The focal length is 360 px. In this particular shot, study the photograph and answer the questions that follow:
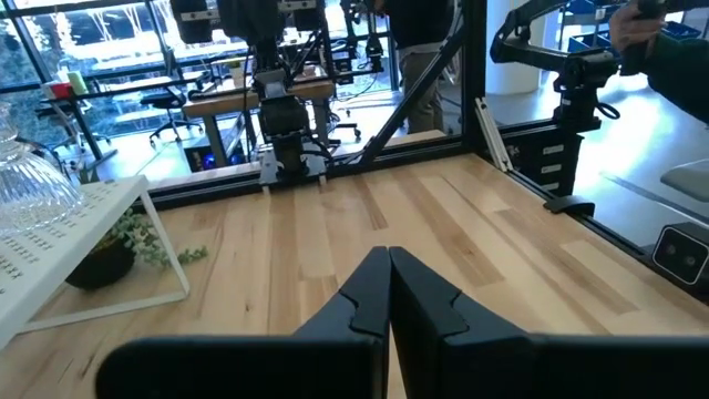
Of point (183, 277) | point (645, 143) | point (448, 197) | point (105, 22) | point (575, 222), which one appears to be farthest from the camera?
point (105, 22)

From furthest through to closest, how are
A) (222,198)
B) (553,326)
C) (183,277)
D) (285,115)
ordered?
(222,198) → (285,115) → (183,277) → (553,326)

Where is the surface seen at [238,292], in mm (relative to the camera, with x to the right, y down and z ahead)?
(-142, 107, 432)

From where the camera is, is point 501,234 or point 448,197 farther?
point 448,197

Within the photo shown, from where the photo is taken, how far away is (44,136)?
3.552m

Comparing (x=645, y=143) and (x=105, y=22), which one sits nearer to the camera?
(x=645, y=143)

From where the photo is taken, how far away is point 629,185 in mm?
2136

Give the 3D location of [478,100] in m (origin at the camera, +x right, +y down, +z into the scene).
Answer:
(0.229, -0.195, 0.678)

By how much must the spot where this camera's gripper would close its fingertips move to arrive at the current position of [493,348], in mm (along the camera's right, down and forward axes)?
(6, -2, -67)

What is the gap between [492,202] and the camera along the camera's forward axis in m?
0.541

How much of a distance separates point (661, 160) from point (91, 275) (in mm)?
3059

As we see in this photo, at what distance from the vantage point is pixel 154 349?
0.035 metres

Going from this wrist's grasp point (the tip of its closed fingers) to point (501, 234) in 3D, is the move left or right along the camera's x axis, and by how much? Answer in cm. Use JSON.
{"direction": "right", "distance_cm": 17.7}

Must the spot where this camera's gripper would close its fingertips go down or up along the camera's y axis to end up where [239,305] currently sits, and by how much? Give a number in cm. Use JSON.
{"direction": "down", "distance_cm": 9.7}

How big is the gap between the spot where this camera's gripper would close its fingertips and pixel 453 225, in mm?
408

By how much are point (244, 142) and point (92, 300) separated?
8.308 feet

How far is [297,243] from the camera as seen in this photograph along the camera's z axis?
1.685 ft

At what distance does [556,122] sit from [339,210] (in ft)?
1.682

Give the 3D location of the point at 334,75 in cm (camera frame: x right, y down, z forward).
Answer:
(-12.6, -69.6, 195.9)

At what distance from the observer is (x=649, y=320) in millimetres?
314

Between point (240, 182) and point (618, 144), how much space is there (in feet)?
9.882

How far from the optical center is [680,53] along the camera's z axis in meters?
0.510

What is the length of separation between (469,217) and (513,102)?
358.5 centimetres

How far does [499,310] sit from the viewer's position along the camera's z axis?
350mm

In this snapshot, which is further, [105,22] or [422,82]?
[105,22]

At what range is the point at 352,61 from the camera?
212.3 centimetres

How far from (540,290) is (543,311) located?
0.030 meters
